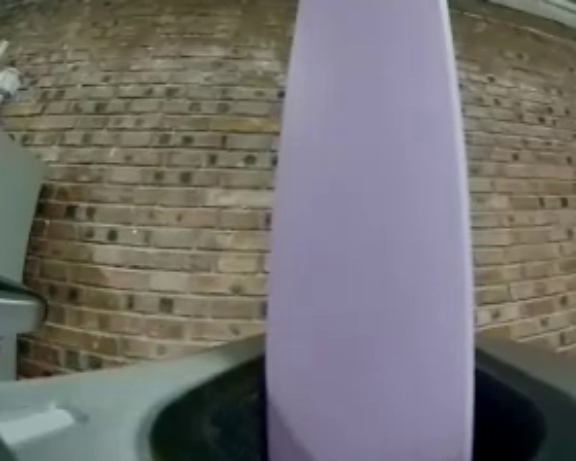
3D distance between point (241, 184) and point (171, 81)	46.5 cm.
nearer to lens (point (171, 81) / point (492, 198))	Point (492, 198).
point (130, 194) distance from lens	92.1 cm.
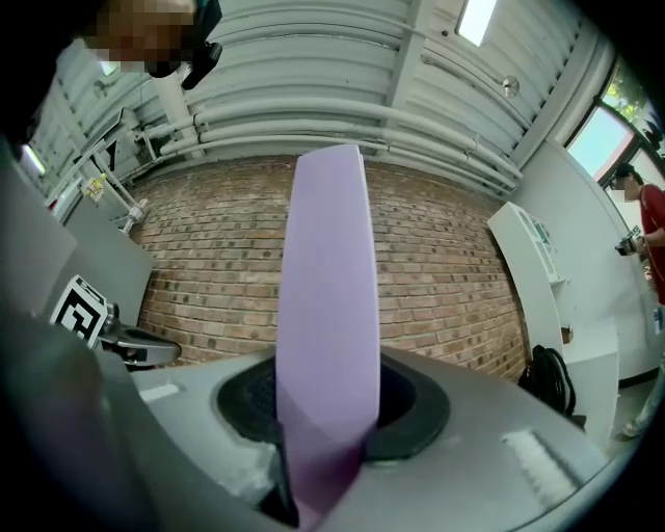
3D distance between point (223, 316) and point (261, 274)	24.2 cm.
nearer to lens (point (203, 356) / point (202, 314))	Point (203, 356).
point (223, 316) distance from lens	56.6 cm.
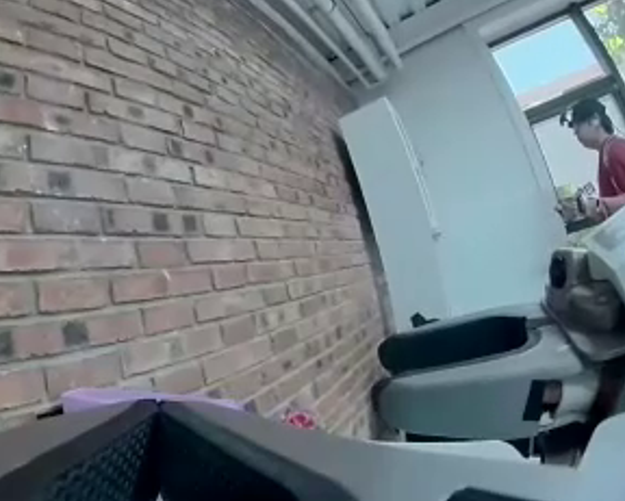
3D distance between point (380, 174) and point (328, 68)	127.4 cm.
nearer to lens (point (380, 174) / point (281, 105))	Point (281, 105).
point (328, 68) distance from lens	242.8 cm.
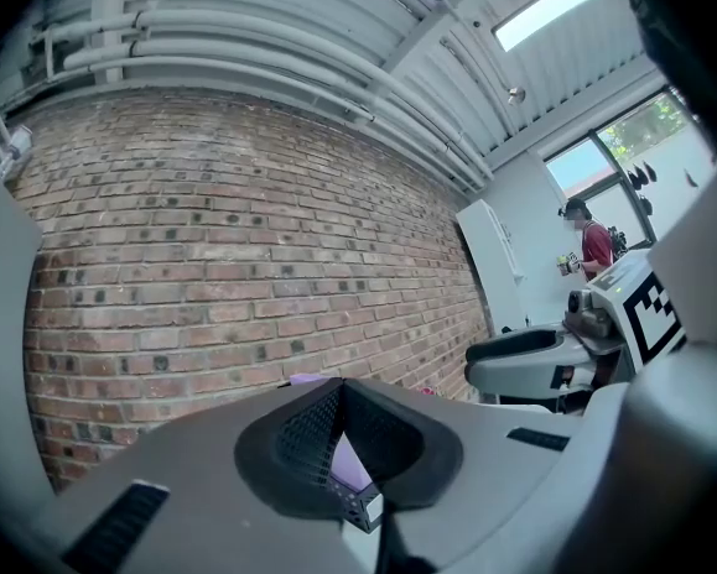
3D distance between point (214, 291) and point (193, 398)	28.4 cm.
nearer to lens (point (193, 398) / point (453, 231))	Point (193, 398).
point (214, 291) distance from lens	42.2 cm.
